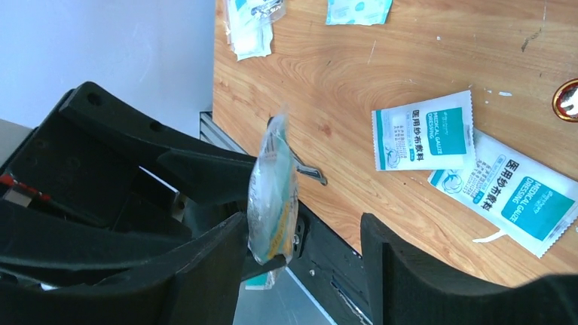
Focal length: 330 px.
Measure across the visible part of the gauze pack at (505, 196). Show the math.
Real span ~ 5.5 cm
Edges: (489, 220), (531, 159)
Span in pixels = sqrt((531 - 489)**2 + (220 - 159)**2) = 74 px
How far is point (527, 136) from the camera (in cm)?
22.0
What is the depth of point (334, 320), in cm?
43.3
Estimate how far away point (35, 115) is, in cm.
53.1
